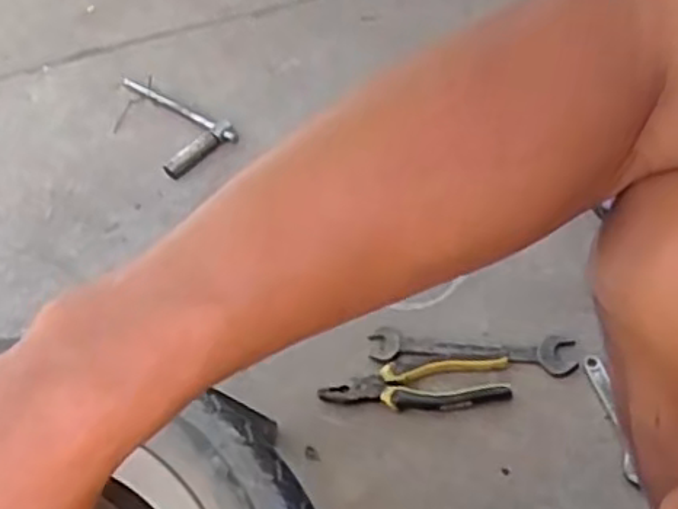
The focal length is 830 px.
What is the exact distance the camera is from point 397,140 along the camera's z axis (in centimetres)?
28.6

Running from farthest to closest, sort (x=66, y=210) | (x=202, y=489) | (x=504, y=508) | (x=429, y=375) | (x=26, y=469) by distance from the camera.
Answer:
1. (x=66, y=210)
2. (x=429, y=375)
3. (x=504, y=508)
4. (x=202, y=489)
5. (x=26, y=469)

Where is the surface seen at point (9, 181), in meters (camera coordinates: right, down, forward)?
(-0.443, -0.098, 1.158)

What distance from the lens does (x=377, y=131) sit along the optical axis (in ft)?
0.951

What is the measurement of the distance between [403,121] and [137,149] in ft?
2.988

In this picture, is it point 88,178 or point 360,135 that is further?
point 88,178

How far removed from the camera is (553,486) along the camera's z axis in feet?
2.481

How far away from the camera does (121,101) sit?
120.9 cm

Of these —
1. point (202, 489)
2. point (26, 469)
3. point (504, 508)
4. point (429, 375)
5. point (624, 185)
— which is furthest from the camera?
point (429, 375)

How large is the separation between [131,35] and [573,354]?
32.98 inches

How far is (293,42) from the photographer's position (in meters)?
1.219

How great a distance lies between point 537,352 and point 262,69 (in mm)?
603

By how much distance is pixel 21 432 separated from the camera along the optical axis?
0.279 metres

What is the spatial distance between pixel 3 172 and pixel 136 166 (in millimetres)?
193

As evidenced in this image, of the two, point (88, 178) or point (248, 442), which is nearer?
point (248, 442)

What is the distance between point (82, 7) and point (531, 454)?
3.308 ft

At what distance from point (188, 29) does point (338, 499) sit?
0.776 meters

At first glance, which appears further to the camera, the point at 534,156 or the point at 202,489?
the point at 202,489

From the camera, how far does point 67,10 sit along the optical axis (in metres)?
1.359

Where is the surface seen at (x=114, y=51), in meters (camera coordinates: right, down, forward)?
(-0.332, -0.301, 1.270)

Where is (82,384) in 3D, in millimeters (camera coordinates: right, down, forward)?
(-85, 43, 281)

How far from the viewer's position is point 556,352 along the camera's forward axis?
0.835m

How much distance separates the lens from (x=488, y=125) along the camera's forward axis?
28.6cm
